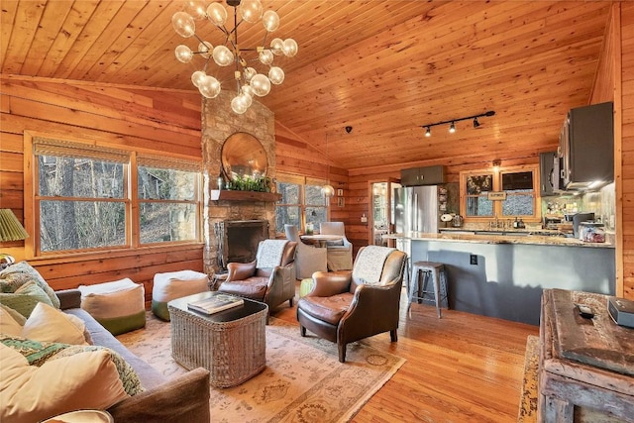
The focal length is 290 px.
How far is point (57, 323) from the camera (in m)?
1.35
